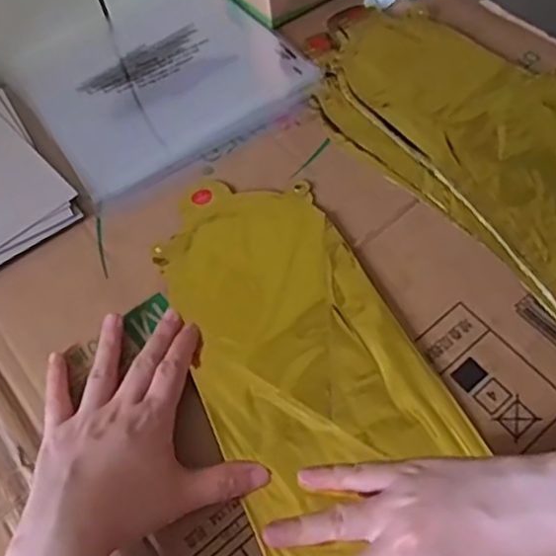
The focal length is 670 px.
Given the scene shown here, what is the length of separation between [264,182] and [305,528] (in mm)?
246

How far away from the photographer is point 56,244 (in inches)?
19.23

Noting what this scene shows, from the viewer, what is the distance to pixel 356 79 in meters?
0.541

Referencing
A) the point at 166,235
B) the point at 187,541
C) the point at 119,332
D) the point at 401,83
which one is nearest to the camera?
the point at 187,541

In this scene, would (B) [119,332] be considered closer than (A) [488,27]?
Yes

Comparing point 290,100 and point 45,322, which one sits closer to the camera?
point 45,322

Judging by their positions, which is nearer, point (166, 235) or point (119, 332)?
point (119, 332)

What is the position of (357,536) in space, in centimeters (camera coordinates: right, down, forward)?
(4.2, 13.7, 36.1)

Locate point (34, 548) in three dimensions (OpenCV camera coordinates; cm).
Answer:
(-11.7, 12.9, 32.9)

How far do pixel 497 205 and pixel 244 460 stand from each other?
24.7 centimetres

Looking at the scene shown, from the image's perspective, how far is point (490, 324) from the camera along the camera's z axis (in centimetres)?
43.1

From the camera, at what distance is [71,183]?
503mm

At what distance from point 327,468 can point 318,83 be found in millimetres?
310

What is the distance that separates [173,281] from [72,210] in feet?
0.329

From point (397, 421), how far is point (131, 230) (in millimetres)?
231

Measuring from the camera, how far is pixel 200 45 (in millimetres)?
588

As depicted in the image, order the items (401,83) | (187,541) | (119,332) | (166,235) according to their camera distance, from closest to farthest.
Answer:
(187,541) → (119,332) → (166,235) → (401,83)

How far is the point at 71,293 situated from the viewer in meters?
0.469

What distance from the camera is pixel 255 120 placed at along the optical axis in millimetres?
534

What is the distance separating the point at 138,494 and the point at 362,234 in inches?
8.92

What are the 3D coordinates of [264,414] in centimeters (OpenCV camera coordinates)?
(-0.8, 8.3, 41.3)

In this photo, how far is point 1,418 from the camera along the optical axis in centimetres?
42.4

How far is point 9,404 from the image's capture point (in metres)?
0.429
